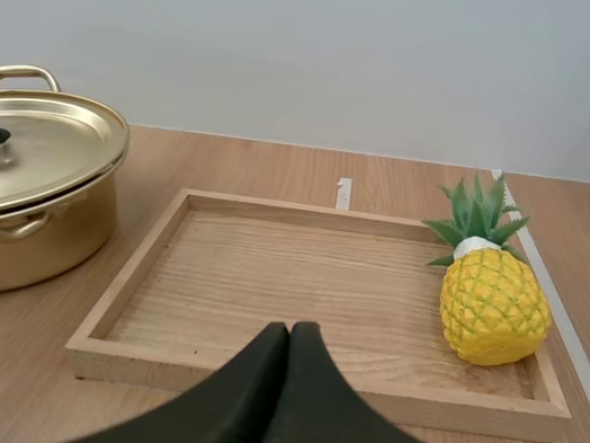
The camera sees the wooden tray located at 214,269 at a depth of 29.9 cm.
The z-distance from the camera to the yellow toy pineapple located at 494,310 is 22.6 cm.
